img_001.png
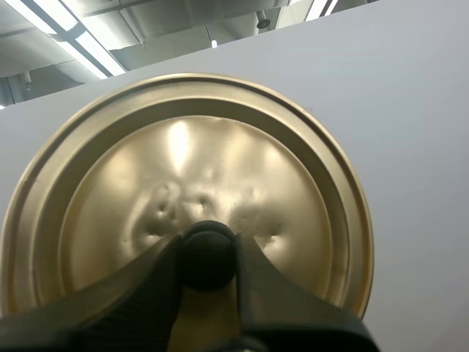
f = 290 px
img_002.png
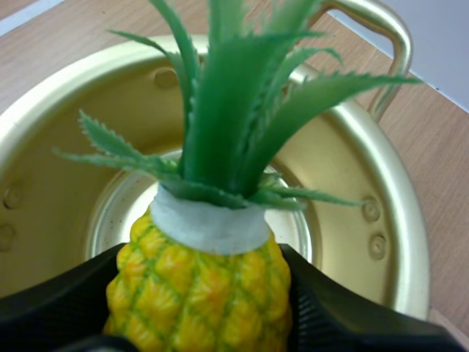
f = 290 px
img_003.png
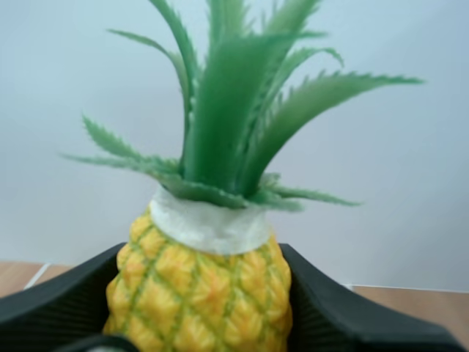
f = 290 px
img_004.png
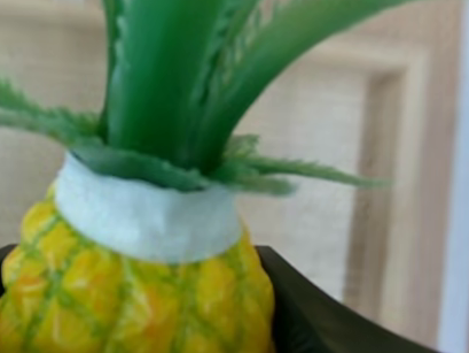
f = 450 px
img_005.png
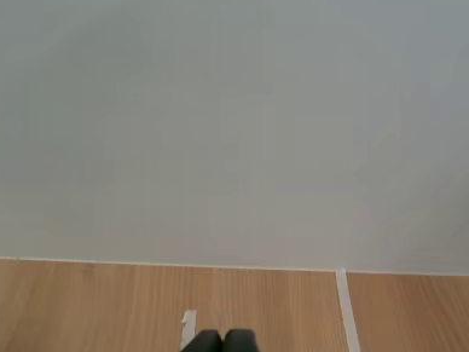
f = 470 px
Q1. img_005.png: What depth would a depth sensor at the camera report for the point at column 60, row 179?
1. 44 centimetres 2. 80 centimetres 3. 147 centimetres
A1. 1

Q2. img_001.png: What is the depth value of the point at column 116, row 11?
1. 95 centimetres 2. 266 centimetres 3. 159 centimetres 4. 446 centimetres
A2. 2

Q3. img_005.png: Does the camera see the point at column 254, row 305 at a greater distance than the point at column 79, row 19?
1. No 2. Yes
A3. 2

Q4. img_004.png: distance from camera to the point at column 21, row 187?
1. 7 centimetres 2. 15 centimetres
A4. 2

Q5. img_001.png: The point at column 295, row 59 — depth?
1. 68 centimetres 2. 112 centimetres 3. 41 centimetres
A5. 3

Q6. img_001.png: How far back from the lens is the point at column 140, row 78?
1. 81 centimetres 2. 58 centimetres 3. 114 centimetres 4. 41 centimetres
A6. 4

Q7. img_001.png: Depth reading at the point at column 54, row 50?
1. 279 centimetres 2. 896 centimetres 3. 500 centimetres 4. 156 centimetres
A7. 1

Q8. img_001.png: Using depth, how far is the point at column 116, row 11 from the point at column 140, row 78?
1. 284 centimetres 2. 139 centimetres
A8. 1

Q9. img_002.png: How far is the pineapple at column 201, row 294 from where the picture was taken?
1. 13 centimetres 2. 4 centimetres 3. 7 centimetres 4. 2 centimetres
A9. 3

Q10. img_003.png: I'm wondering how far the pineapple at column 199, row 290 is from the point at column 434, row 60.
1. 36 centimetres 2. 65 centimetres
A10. 1

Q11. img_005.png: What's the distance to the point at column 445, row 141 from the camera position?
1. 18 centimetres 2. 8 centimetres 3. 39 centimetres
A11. 3

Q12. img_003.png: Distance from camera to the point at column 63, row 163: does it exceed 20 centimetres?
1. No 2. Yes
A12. 2

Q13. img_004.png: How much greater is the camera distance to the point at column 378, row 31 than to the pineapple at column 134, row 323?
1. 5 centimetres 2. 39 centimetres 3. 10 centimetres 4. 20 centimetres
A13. 3

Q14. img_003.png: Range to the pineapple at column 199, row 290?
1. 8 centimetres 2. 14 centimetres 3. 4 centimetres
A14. 1

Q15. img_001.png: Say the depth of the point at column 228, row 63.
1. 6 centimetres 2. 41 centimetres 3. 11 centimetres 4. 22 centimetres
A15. 2

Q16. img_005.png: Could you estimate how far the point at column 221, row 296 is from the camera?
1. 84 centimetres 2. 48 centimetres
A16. 2

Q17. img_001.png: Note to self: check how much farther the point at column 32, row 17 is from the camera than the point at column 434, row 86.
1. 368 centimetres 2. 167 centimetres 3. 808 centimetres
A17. 2

